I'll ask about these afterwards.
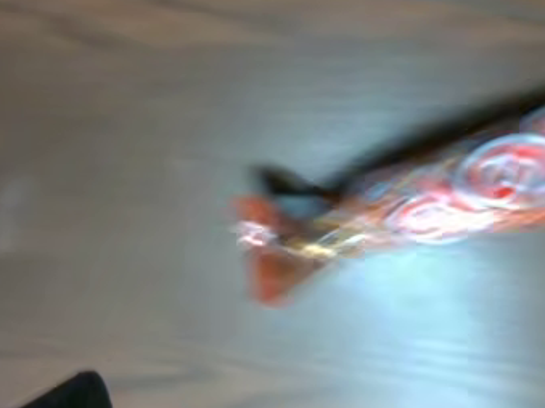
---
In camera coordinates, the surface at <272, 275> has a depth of 9 inches.
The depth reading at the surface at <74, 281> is 12 inches.
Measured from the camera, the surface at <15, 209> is 12 inches away.
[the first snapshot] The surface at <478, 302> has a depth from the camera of 9 inches.
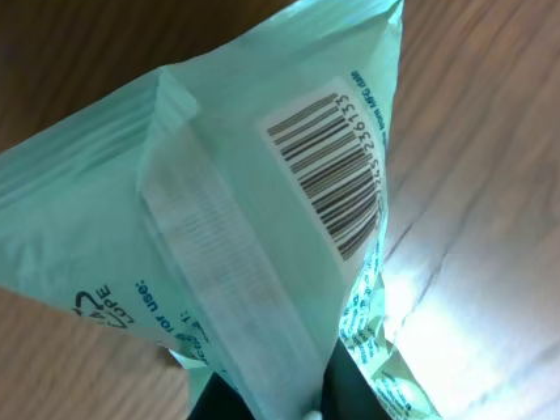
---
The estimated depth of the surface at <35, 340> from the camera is 5 inches.
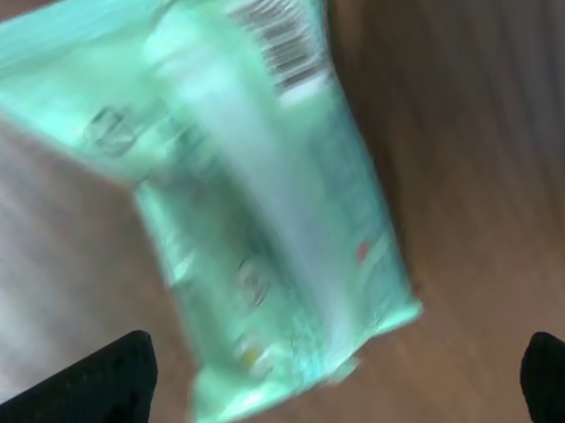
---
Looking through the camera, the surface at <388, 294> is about 6 inches away.
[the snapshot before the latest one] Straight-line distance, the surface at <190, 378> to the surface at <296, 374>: 3 inches.
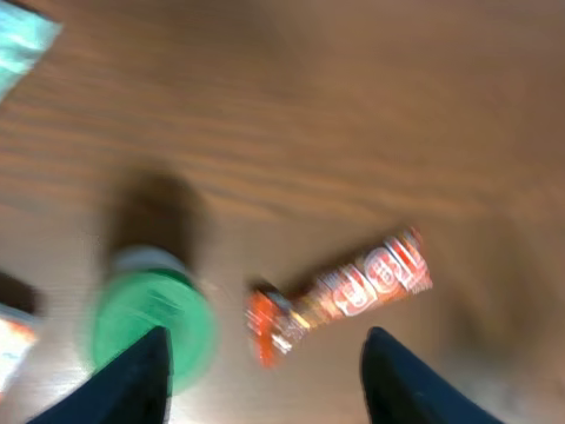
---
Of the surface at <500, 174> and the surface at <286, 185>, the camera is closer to the surface at <286, 185>.
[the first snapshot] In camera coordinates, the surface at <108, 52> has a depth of 9 inches.
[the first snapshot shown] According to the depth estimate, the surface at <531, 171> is 7 inches from the camera.
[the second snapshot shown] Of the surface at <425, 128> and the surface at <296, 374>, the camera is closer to the surface at <296, 374>.
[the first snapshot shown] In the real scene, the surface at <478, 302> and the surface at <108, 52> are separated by 8 inches, point to point.
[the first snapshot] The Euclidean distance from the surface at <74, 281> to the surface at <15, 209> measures 2 inches.
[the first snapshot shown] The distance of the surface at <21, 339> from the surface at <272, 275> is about 8 inches.
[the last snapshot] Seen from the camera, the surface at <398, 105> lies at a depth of 13 inches.
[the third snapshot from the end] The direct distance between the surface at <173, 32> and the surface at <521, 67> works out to 4 inches.
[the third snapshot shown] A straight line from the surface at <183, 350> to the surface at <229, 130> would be 3 inches long.
